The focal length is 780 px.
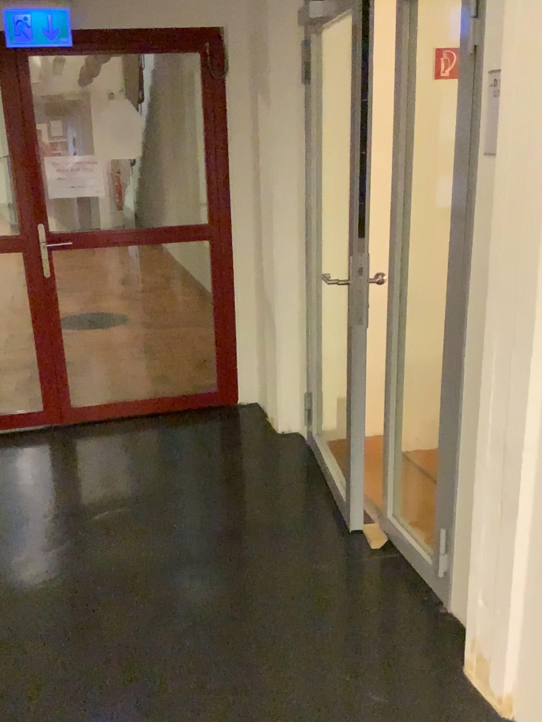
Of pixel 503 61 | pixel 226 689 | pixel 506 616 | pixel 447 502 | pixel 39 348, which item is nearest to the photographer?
pixel 503 61

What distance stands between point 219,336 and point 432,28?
7.52ft

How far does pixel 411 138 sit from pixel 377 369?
859mm

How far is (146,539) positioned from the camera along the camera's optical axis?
10.5ft

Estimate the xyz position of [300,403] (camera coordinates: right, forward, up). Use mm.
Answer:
(158, 4182, -226)

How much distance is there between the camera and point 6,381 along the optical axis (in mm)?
4475

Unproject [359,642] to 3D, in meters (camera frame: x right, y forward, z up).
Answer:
(0.29, 2.51, -0.91)

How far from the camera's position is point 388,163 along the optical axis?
285 centimetres

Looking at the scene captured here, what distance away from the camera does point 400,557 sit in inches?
119

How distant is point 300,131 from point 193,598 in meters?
2.17

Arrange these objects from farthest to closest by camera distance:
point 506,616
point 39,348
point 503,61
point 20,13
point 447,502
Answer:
point 39,348
point 20,13
point 447,502
point 506,616
point 503,61

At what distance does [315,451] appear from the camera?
4015 mm

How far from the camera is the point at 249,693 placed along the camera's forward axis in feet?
7.50

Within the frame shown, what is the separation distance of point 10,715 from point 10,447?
7.14ft

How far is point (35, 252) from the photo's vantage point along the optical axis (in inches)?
165

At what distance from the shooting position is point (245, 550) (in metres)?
3.11

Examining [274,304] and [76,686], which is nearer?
[76,686]

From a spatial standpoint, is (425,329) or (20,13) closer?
(425,329)

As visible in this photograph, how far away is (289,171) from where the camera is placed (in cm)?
395

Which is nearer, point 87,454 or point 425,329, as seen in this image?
point 425,329

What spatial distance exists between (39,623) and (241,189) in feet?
8.61

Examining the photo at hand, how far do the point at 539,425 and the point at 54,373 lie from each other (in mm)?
3162

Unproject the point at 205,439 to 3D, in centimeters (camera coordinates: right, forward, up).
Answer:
(-36, 425, -43)
